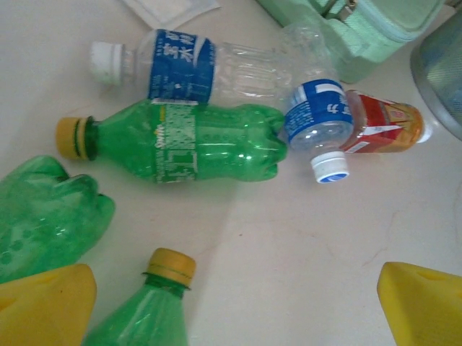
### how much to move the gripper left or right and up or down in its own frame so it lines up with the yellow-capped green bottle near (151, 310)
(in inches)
Left 1.8 in and down 2.6 in

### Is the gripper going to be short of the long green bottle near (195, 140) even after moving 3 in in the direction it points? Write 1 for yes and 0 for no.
1

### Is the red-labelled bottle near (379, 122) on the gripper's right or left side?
Right

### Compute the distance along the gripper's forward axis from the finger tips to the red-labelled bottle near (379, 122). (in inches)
8.0 in

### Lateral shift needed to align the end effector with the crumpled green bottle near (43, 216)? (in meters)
Left 0.099 m

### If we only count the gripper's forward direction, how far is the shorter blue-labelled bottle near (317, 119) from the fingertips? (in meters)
0.176 m

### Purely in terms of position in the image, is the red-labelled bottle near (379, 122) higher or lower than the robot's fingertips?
Higher

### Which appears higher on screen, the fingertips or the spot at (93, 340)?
The fingertips

